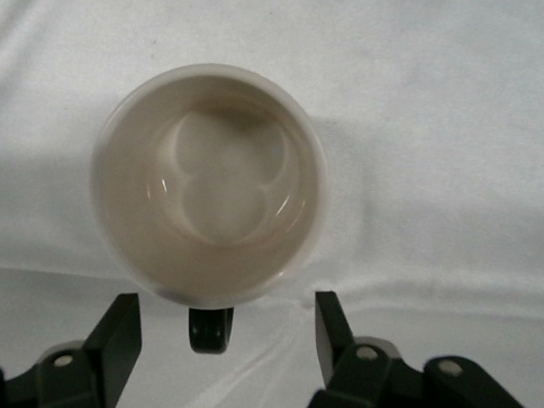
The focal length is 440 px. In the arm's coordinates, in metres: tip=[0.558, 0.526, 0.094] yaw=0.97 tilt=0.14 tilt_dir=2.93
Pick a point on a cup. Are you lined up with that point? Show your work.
Cup: pixel (210, 188)
Spot straight below the gripper: (231, 297)
Error right in the picture ≈ -0.019 m
Error up in the picture ≈ 0.039 m
Picture right, in the arm's axes = (cos(yaw), sin(yaw)) = (cos(0.97), sin(0.97)) = (0.565, 0.825)
Picture up, in the arm's axes = (-sin(yaw), cos(yaw)) = (-0.825, 0.565)
Move = error right * picture right + error up * picture up = -0.019 * (0.565, 0.825) + 0.039 * (-0.825, 0.565) = (-0.043, 0.006) m
Goal = tip + move = (0.558, 0.526) + (-0.043, 0.006) = (0.515, 0.532) m
Length of the move = sqrt((-0.043)^2 + 0.006^2) = 0.043 m
Lined up (within 0.02 m)? 0.043 >= 0.02, so no
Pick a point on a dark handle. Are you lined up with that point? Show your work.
Dark handle: pixel (210, 325)
Spot straight below the gripper: (231, 297)
Error right in the picture ≈ -0.010 m
Error up in the picture ≈ -0.014 m
Picture right, in the arm's axes = (cos(yaw), sin(yaw)) = (cos(0.97), sin(0.97)) = (0.565, 0.825)
Picture up, in the arm's axes = (-sin(yaw), cos(yaw)) = (-0.825, 0.565)
Move = error right * picture right + error up * picture up = -0.010 * (0.565, 0.825) + (-0.014) * (-0.825, 0.565) = (0.006, -0.016) m
Goal = tip + move = (0.558, 0.526) + (0.006, -0.016) = (0.564, 0.510) m
Length of the move = sqrt(0.006^2 + (-0.016)^2) = 0.017 m
Lined up (within 0.02 m)? 0.017 < 0.02, so yes
